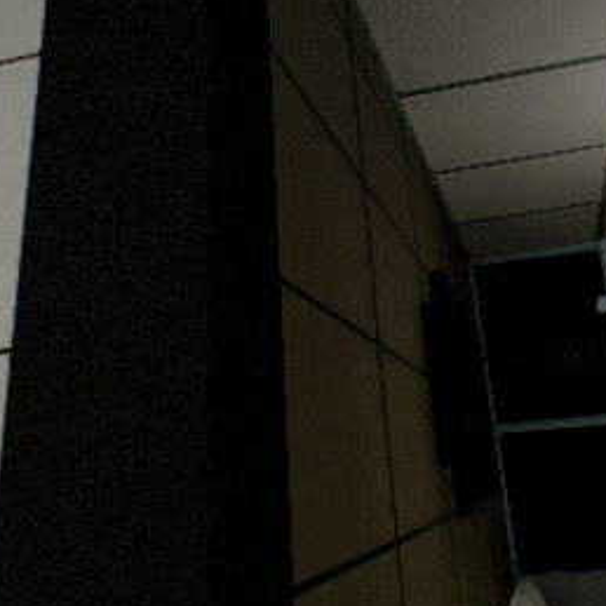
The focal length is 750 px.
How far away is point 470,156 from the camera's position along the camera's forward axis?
12.8 feet

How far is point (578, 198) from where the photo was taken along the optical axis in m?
4.67

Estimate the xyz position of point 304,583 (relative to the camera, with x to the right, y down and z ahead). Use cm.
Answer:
(1, 44, 136)

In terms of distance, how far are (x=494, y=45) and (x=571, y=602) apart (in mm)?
3859

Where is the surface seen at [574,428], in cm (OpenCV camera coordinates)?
(195, 83, 558)

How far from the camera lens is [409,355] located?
8.80 feet

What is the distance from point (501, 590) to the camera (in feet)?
15.0

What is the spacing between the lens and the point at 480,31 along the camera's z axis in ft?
8.85

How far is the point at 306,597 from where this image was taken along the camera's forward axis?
1.36 metres

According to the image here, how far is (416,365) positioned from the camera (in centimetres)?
280

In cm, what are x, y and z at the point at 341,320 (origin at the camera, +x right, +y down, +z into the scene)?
(10, 2, 181)

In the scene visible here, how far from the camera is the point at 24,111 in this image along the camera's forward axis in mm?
1207

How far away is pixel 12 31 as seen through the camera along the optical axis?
49.3 inches
